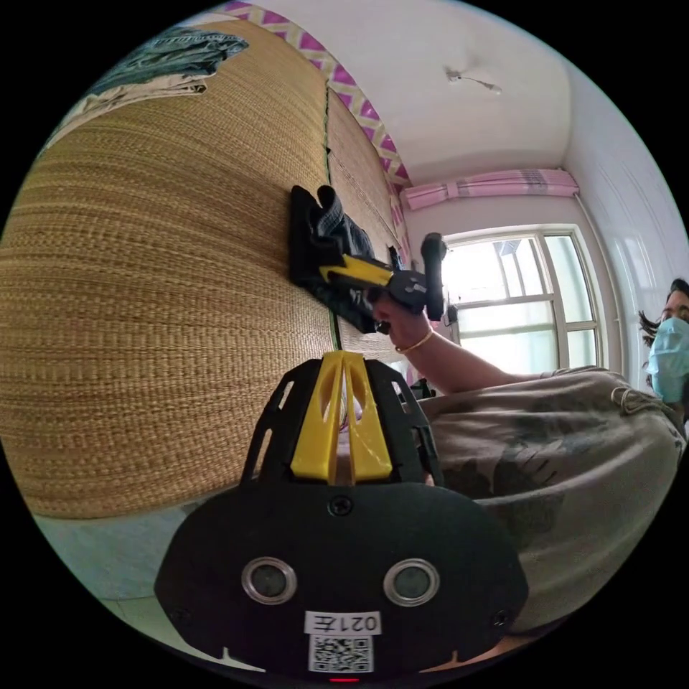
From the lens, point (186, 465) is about 9 inches away.
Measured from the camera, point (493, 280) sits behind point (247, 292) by 80 inches.
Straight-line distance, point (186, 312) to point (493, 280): 134 inches.
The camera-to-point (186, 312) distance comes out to 11 inches.
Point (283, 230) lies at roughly 19 inches from the camera.
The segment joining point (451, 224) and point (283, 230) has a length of 120 inches.
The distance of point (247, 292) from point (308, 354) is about 9 inches.
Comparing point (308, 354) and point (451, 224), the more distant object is point (451, 224).
